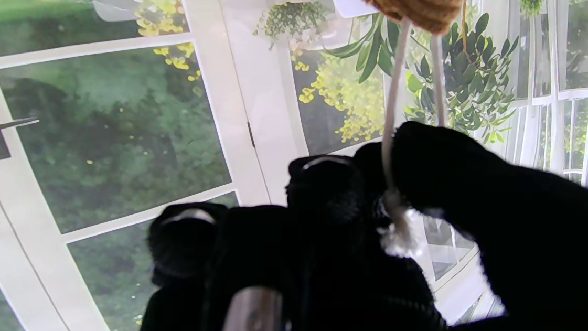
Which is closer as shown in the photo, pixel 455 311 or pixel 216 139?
pixel 216 139

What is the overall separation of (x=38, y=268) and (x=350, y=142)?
1.569 ft

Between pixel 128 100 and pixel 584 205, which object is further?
pixel 128 100

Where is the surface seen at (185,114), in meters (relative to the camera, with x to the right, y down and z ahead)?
(-0.146, -0.069, 0.392)

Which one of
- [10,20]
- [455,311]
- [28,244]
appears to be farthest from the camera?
[455,311]

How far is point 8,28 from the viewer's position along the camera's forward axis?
1.037 ft

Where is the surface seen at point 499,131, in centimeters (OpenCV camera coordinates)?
(48.3, -7.9, 65.1)

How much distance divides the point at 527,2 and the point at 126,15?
768 millimetres

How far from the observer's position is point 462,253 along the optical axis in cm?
65.4

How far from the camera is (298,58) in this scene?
0.44 m

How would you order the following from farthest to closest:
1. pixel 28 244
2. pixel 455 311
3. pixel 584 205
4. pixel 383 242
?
pixel 455 311, pixel 28 244, pixel 383 242, pixel 584 205

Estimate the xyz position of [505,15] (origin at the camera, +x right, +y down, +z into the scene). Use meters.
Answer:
(0.443, -0.315, 0.572)

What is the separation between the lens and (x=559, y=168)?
76.9 centimetres

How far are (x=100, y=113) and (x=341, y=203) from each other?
382 millimetres

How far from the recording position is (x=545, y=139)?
2.351 feet

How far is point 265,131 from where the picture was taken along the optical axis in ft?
1.46

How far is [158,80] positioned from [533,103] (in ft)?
2.67

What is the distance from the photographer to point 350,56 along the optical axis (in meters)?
0.47

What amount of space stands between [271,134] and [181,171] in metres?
0.14

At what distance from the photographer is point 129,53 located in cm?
35.4

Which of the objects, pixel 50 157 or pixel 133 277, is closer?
pixel 50 157

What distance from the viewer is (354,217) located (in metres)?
0.08

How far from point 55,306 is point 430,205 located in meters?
0.50
